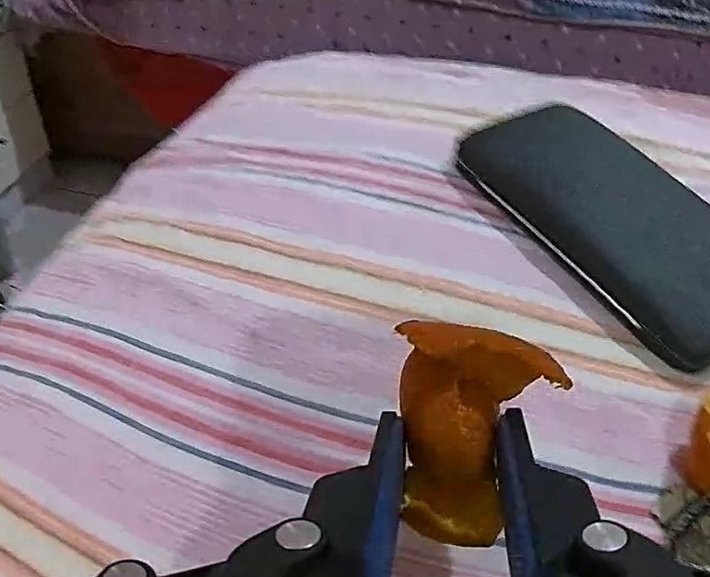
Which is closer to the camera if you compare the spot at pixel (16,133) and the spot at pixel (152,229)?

The spot at pixel (152,229) is closer to the camera.

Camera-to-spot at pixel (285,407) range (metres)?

Roughly 0.178 meters.

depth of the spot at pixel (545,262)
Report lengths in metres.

About 0.221 meters from the camera.

